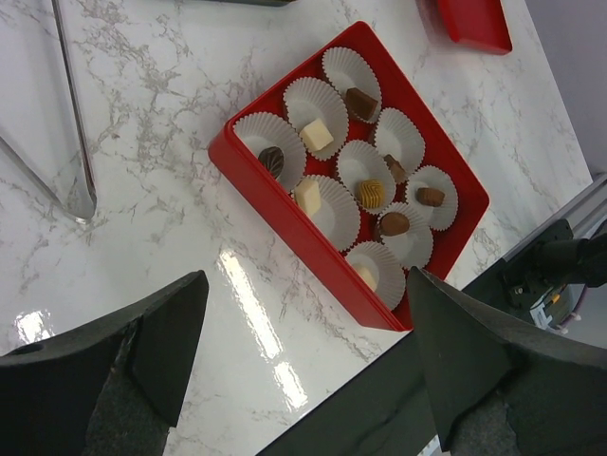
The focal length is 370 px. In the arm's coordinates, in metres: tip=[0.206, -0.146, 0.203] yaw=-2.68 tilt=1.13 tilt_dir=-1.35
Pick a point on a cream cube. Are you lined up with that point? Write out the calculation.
Cream cube: at (315, 135)
Spot straight below the gripper: (204, 290)
Error right in the image: about 0.096 m
Error up in the image: about 0.154 m
Image right, in the arm's axes = (cos(yaw), sin(yaw)) = (cos(-2.68), sin(-2.68)) = (-0.895, -0.445)
Image up, in the arm's axes = (-sin(yaw), cos(yaw)) = (0.445, -0.895)
Move = error right * image right + error up * image up = 0.096 * (-0.895, -0.445) + 0.154 * (0.445, -0.895) = (-0.017, -0.181) m
Goal = tip + move = (0.206, -0.146) + (-0.017, -0.181) = (0.189, -0.327) m
Distance to move = sqrt((-0.017)^2 + (-0.181)^2) = 0.182 m
Lined up (within 0.02 m)? 0.182 >= 0.02, so no
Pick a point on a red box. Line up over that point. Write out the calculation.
Red box: at (239, 165)
Spot straight below the gripper: (204, 290)
Error right in the image: about 0.014 m
Error up in the image: about 0.102 m
Image right, in the arm's axes = (cos(yaw), sin(yaw)) = (cos(-2.68), sin(-2.68)) = (-0.895, -0.445)
Image up, in the arm's axes = (-sin(yaw), cos(yaw)) = (0.445, -0.895)
Move = error right * image right + error up * image up = 0.014 * (-0.895, -0.445) + 0.102 * (0.445, -0.895) = (0.033, -0.098) m
Goal = tip + move = (0.206, -0.146) + (0.033, -0.098) = (0.239, -0.244) m
Distance to move = sqrt(0.033^2 + (-0.098)^2) = 0.103 m
Already lined up (within 0.02 m)? 0.103 >= 0.02, so no
